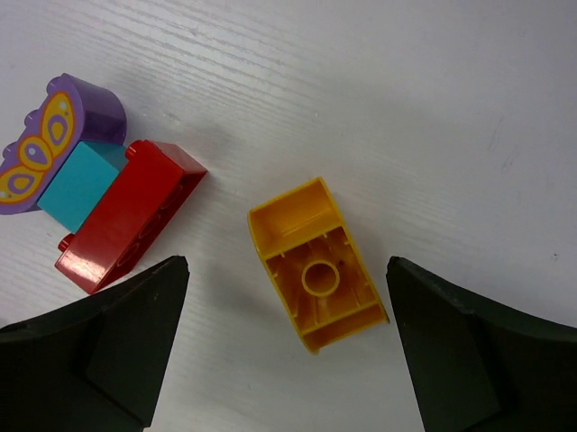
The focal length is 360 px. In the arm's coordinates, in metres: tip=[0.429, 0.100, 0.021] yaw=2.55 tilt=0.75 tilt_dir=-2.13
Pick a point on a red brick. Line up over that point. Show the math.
Red brick: pixel (131, 216)
Going straight down, the gripper lands at: (285, 264)
Error right in the picture ≈ -0.058 m
Error up in the picture ≈ 0.022 m
Picture right, in the arm's axes = (cos(yaw), sin(yaw)) = (cos(2.55), sin(2.55)) = (-0.830, 0.558)
Picture up, in the arm's axes = (-sin(yaw), cos(yaw)) = (-0.558, -0.830)
Move = error right × picture right + error up × picture up = -0.058 × (-0.830, 0.558) + 0.022 × (-0.558, -0.830) = (0.036, -0.051) m
New position = tip + move = (0.429, 0.100) + (0.036, -0.051) = (0.465, 0.049) m
Length of the move = √(0.036² + (-0.051)²) = 0.062 m
Already lined up (within 0.02 m)? 0.062 ≥ 0.02, so no
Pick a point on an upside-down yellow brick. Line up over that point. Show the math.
Upside-down yellow brick: pixel (315, 265)
Going straight down, the gripper lands at: (285, 264)
Error right in the picture ≈ 0.012 m
Error up in the picture ≈ 0.004 m
Picture right, in the arm's axes = (cos(yaw), sin(yaw)) = (cos(2.55), sin(2.55)) = (-0.830, 0.558)
Picture up, in the arm's axes = (-sin(yaw), cos(yaw)) = (-0.558, -0.830)
Move = error right × picture right + error up × picture up = 0.012 × (-0.830, 0.558) + 0.004 × (-0.558, -0.830) = (-0.012, 0.003) m
New position = tip + move = (0.429, 0.100) + (-0.012, 0.003) = (0.417, 0.103) m
Length of the move = √((-0.012)² + 0.003²) = 0.012 m
Already lined up (within 0.02 m)? 0.012 < 0.02, so yes
